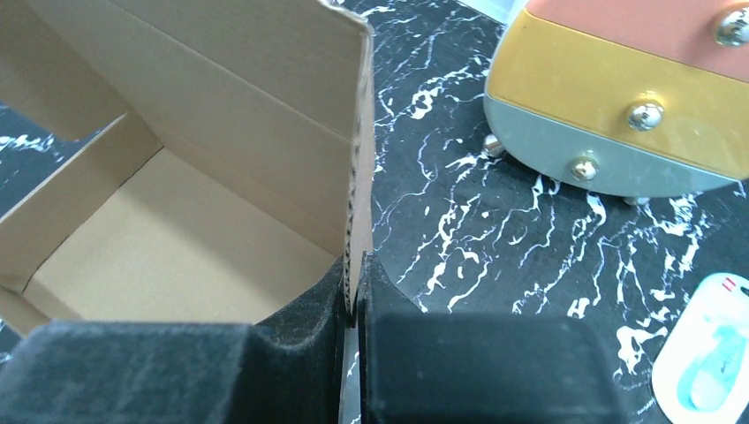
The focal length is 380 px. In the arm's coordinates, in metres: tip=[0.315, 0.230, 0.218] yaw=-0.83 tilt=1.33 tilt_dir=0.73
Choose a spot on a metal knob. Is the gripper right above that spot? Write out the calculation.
Metal knob: pixel (646, 112)
Where the gripper would land: (356, 338)
Gap right in the picture ≈ 0.206 m
Gap up in the picture ≈ 0.133 m
Picture right, in the arm's axes = (cos(yaw), sin(yaw)) = (cos(-0.83), sin(-0.83)) = (0.675, -0.738)
Picture up, in the arm's axes = (-sin(yaw), cos(yaw)) = (0.738, 0.675)
Move = gap right * picture right + gap up * picture up = 0.206 * (0.675, -0.738) + 0.133 * (0.738, 0.675) = (0.237, -0.062) m
Goal = tip + move = (0.315, 0.230) + (0.237, -0.062) = (0.552, 0.168) m
Distance to move = sqrt(0.237^2 + (-0.062)^2) = 0.245 m
Lined up (within 0.02 m)? 0.245 >= 0.02, so no
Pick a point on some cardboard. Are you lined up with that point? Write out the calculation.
Cardboard: pixel (199, 215)
Where the gripper would land: (356, 338)
Gap right in the picture ≈ -0.145 m
Gap up in the picture ≈ 0.107 m
Picture right, in the arm's axes = (cos(yaw), sin(yaw)) = (cos(-0.83), sin(-0.83)) = (0.675, -0.738)
Picture up, in the arm's axes = (-sin(yaw), cos(yaw)) = (0.738, 0.675)
Move = gap right * picture right + gap up * picture up = -0.145 * (0.675, -0.738) + 0.107 * (0.738, 0.675) = (-0.019, 0.179) m
Goal = tip + move = (0.315, 0.230) + (-0.019, 0.179) = (0.296, 0.409) m
Distance to move = sqrt((-0.019)^2 + 0.179^2) = 0.180 m
Lined up (within 0.02 m)? 0.180 >= 0.02, so no
